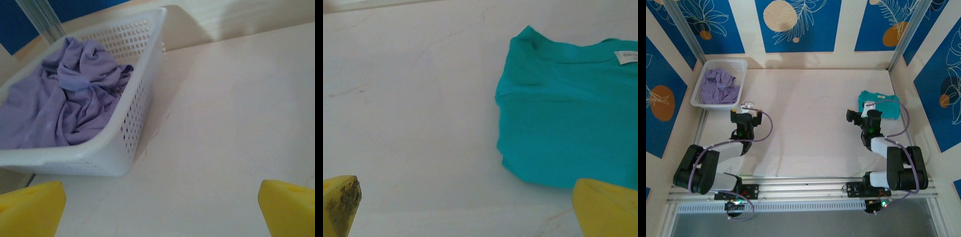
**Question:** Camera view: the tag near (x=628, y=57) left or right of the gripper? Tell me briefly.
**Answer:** My answer: right.

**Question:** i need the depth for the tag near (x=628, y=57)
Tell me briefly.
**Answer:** 7.4 in.

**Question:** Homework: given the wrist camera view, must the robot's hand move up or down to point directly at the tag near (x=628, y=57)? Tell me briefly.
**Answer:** The gripper should go up.

